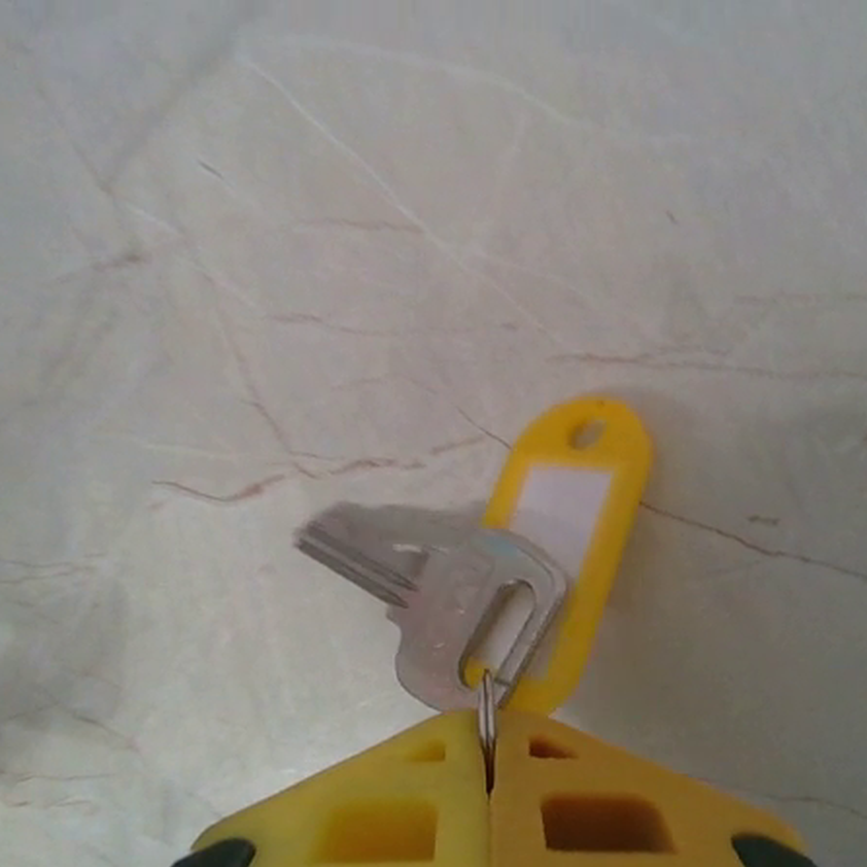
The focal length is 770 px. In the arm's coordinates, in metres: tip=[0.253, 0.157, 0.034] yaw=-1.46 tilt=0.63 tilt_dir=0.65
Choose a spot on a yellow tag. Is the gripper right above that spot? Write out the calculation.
Yellow tag: at (582, 488)
Going straight down, the gripper lands at: (546, 709)
Error right in the picture ~ 0.009 m
Error up in the picture ~ 0.032 m
Picture right, in the arm's axes = (cos(yaw), sin(yaw)) = (cos(-1.46), sin(-1.46)) = (0.111, -0.994)
Picture up, in the arm's axes = (-sin(yaw), cos(yaw)) = (0.994, 0.111)
Move = error right * picture right + error up * picture up = 0.009 * (0.111, -0.994) + 0.032 * (0.994, 0.111) = (0.033, -0.005) m
Goal = tip + move = (0.253, 0.157) + (0.033, -0.005) = (0.286, 0.152) m
Distance to move = sqrt(0.033**2 + (-0.005)**2) = 0.033 m
Lined up (within 0.02 m)? 0.033 >= 0.02, so no
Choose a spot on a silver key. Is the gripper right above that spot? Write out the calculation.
Silver key: at (430, 572)
Going straight down, the gripper lands at: (546, 709)
Error right in the picture ~ -0.013 m
Error up in the picture ~ 0.022 m
Picture right, in the arm's axes = (cos(yaw), sin(yaw)) = (cos(-1.46), sin(-1.46)) = (0.111, -0.994)
Picture up, in the arm's axes = (-sin(yaw), cos(yaw)) = (0.994, 0.111)
Move = error right * picture right + error up * picture up = -0.013 * (0.111, -0.994) + 0.022 * (0.994, 0.111) = (0.020, 0.015) m
Goal = tip + move = (0.253, 0.157) + (0.020, 0.015) = (0.273, 0.172) m
Distance to move = sqrt(0.020**2 + 0.015**2) = 0.025 m
Lined up (within 0.02 m)? 0.025 >= 0.02, so no
